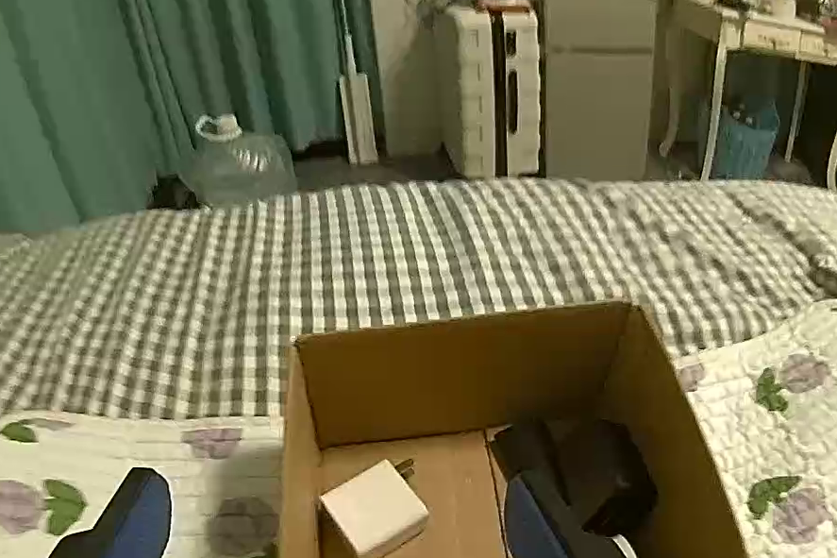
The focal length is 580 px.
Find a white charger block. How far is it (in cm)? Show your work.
Pixel: (374, 510)
Edge pixels: (340, 533), (411, 487)
Size in the image = √((411 - 340)² + (533 - 487)²) = 85 px
Real size ≈ 5.2 cm
Distance from the camera = focal length · real size / size in the image = 580 · 5.2 / 85 = 35.5 cm
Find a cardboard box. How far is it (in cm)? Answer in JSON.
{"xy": [426, 391], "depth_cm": 37.1}
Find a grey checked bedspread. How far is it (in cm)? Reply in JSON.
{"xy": [159, 314], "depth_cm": 50.1}
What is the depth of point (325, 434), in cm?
39.7
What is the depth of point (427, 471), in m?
0.384
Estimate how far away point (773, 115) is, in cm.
163.9
